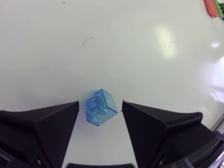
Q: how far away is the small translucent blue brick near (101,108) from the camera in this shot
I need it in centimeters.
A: 12.3
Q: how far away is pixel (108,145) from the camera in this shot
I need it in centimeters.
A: 16.1
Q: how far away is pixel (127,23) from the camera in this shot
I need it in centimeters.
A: 13.1
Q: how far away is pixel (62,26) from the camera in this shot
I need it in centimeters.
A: 12.1
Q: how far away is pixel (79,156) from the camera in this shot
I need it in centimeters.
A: 16.2
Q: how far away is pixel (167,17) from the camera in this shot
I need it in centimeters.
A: 13.5
